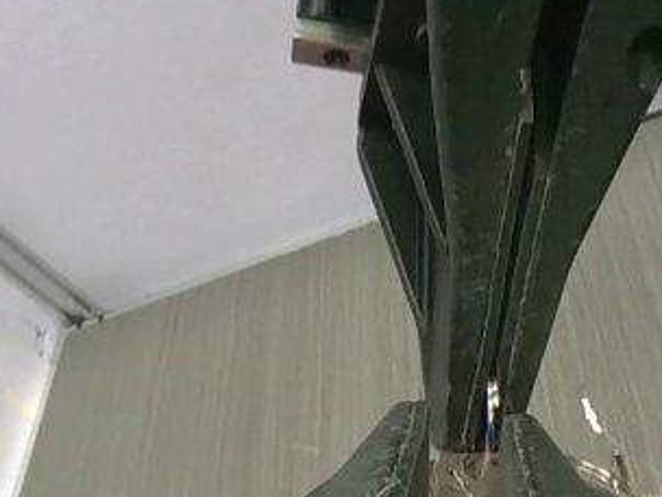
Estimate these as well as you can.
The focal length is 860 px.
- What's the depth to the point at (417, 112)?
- 171 mm, roughly.
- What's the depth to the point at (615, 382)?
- 576 mm, roughly.
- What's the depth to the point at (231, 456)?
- 725 mm, roughly.
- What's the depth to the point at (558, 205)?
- 142 mm, roughly.
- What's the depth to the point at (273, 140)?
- 844 mm, roughly.
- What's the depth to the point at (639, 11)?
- 130 mm, roughly.
